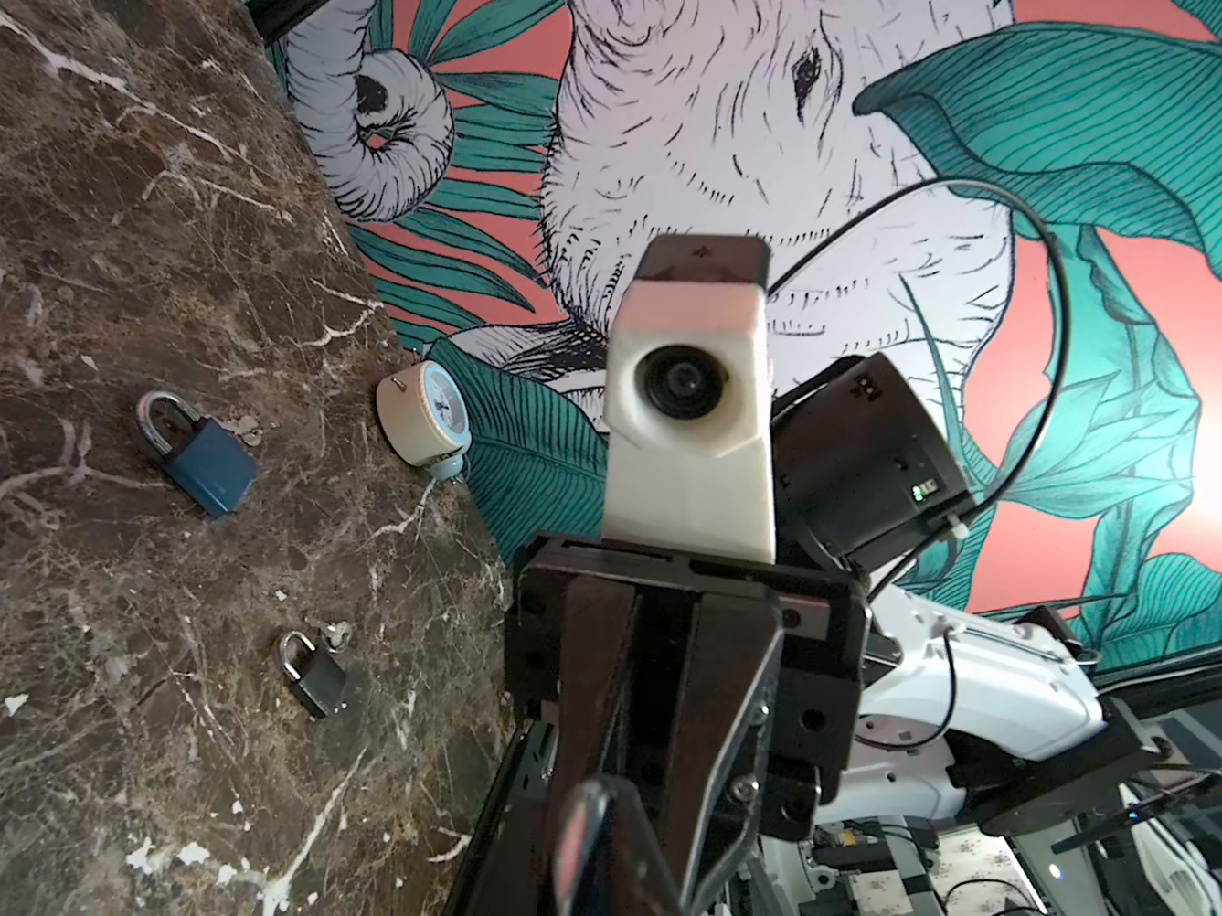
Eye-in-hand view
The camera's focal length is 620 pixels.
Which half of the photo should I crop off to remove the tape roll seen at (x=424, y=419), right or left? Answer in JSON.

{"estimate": "left"}

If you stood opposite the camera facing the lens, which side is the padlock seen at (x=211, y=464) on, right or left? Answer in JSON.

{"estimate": "right"}

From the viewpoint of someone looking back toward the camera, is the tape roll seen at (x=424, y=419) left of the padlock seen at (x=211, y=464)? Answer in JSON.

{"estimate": "yes"}

